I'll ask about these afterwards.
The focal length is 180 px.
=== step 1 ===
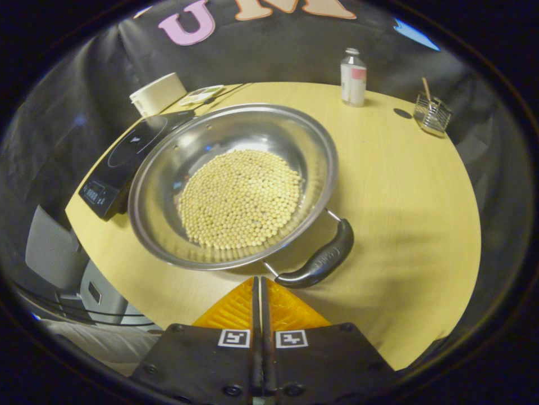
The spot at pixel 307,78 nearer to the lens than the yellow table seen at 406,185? nope
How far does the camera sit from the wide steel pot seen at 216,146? 29.4 cm
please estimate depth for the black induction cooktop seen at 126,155 28.8 cm
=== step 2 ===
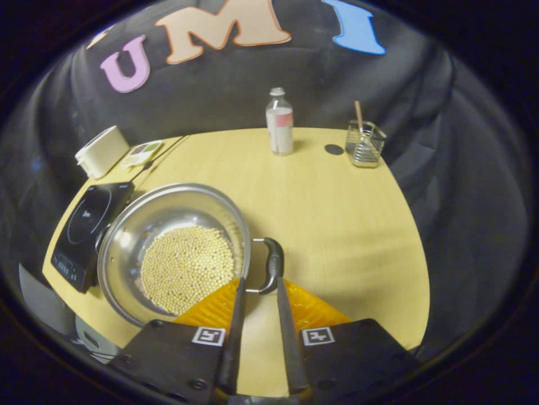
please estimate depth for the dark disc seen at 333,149 47.5 cm
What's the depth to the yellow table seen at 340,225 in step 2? 30.9 cm
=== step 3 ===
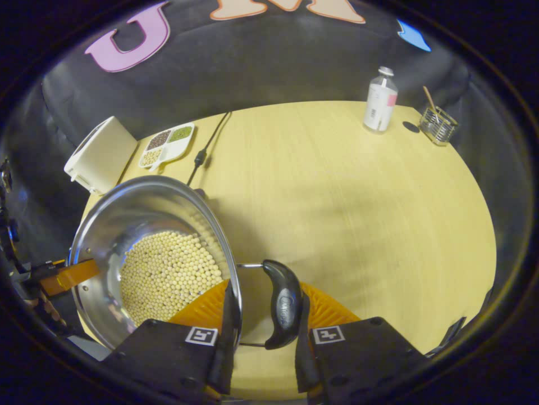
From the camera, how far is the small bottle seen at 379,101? 26.7 cm
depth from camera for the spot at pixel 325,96 41.8 cm
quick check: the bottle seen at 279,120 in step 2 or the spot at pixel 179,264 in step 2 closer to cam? the spot at pixel 179,264 in step 2
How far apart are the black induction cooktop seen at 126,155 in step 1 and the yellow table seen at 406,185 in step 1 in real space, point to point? 53.8 cm
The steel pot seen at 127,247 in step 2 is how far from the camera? 25.2 cm
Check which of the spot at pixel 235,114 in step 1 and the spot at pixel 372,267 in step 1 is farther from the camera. the spot at pixel 235,114 in step 1
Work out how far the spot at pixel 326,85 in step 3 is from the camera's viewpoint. 37.9 cm
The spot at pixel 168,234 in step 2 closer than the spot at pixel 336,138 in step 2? yep
